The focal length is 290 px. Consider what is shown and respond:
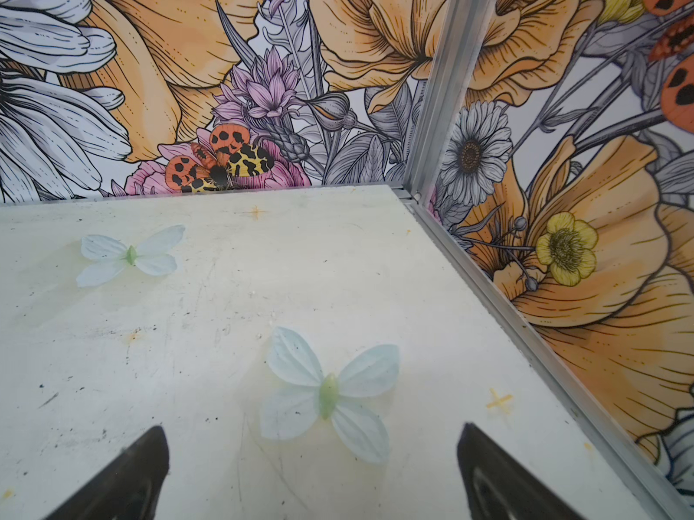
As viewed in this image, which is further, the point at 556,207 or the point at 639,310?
the point at 556,207

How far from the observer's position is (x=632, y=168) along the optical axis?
0.258m

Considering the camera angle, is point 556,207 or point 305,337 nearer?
point 305,337

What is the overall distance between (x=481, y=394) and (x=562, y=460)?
0.054 metres

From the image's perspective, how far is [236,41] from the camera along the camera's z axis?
13.14 inches

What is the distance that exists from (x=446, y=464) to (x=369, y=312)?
0.388 ft

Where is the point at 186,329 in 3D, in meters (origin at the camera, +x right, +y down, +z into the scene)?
(-0.133, 0.054, 0.225)

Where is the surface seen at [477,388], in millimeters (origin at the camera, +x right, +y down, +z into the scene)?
(96, 91, 227)

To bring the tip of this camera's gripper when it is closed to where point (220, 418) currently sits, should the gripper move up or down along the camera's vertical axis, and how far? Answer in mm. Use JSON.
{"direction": "down", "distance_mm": 43}

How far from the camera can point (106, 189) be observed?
1.228ft

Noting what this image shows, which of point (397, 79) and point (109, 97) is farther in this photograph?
point (397, 79)

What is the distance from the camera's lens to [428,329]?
26.3 cm

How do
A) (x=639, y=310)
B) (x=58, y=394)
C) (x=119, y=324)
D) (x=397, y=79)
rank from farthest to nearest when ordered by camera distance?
(x=397, y=79) → (x=639, y=310) → (x=119, y=324) → (x=58, y=394)

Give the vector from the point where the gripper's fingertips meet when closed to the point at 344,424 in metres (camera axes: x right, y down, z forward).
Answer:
(0.010, 0.048, 0.100)

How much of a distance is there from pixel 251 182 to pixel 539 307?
398 millimetres

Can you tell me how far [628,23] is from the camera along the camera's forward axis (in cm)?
25.8

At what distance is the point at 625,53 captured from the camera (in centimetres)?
25.9

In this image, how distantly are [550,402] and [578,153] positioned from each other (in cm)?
20.5

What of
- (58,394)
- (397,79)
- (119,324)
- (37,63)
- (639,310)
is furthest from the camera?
(397,79)

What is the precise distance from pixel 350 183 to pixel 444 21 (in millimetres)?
219

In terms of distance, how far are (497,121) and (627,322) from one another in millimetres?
231

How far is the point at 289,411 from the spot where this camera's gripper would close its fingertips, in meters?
0.112

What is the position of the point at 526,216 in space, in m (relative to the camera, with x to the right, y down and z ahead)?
(0.190, -0.042, 0.343)

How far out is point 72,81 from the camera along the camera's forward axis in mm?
301

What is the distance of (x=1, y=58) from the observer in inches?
10.67

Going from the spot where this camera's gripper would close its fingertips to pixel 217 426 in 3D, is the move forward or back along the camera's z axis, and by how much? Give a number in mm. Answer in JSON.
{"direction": "forward", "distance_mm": 86}

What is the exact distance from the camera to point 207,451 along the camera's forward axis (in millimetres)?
165
